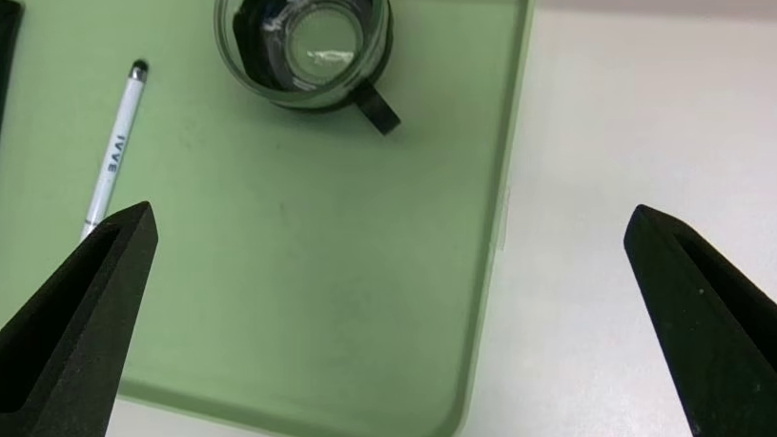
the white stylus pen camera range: 33.6 centimetres.
